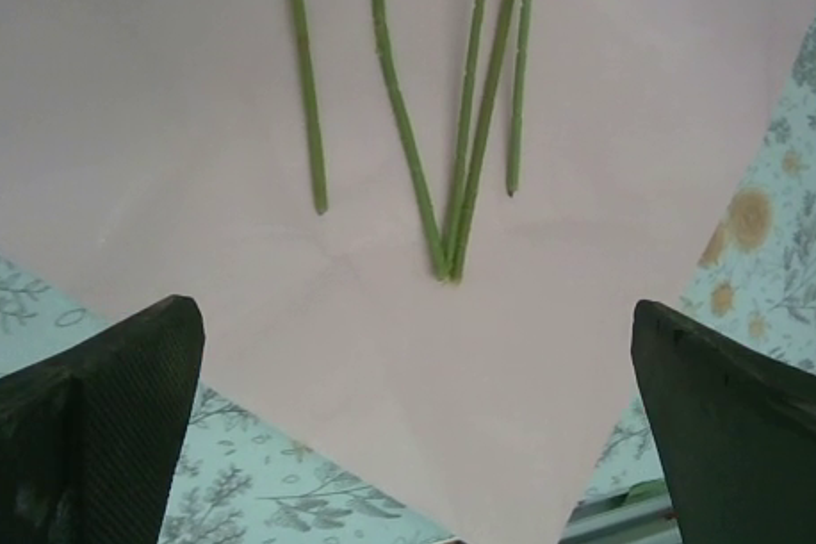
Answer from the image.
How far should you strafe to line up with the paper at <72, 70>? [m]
left 0.13
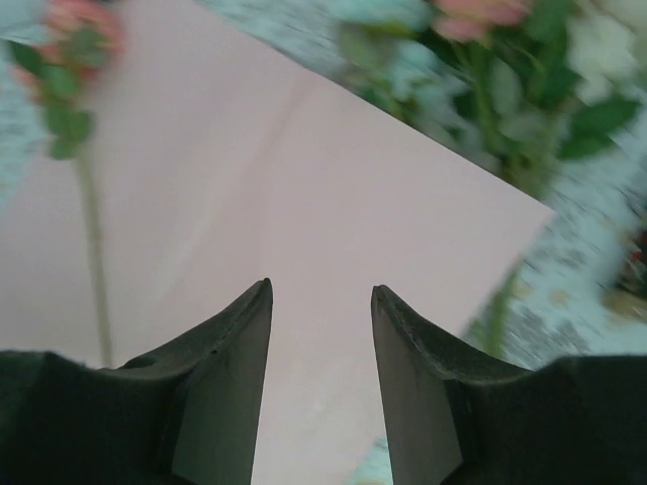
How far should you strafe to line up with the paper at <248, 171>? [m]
left 0.08
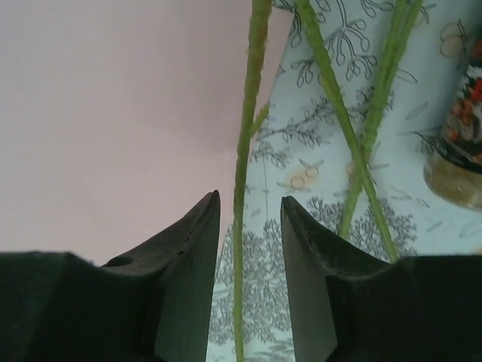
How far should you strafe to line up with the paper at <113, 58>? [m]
left 0.06
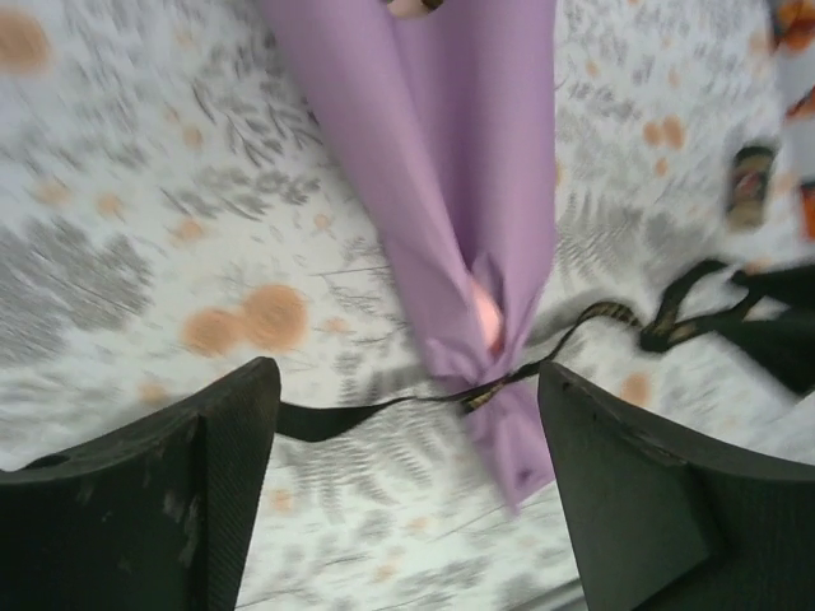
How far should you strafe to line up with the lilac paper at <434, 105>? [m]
right 0.02
